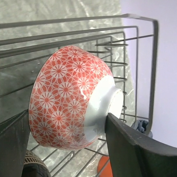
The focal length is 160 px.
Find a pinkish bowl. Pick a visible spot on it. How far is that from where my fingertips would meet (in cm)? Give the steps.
Where the fingertips would meet: pixel (69, 115), depth ≈ 14.9 cm
Pinkish bowl: pixel (63, 87), depth ≈ 12.9 cm
Ahead = object depth − fingertip depth = 12.9 − 14.9 = -2.0 cm
Right of the fingertips ≈ -0.3 cm
Down from the fingertips ≈ -2.5 cm
Straight-line distance = √(ahead² + right² + down²) = √((-2.0)² + (-0.3)² + (-2.5)²) = 3.2 cm
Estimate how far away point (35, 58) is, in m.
0.23
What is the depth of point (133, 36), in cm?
47.4
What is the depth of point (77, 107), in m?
0.13
